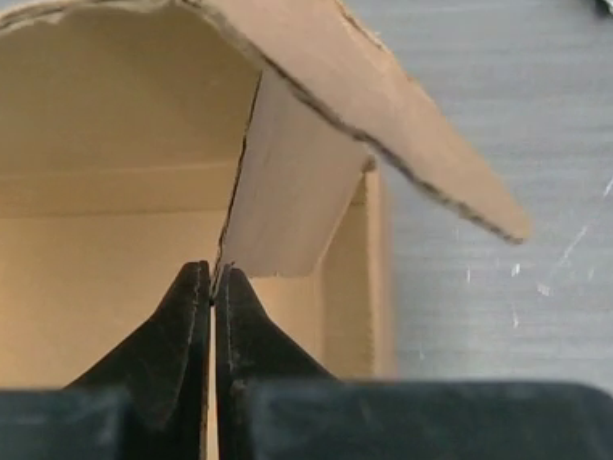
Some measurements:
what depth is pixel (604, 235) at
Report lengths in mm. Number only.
375

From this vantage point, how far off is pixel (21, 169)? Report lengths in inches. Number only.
10

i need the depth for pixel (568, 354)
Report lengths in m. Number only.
0.36

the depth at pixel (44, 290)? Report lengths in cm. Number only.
36

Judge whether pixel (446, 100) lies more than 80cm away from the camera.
no

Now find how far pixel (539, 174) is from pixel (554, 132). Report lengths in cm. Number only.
3

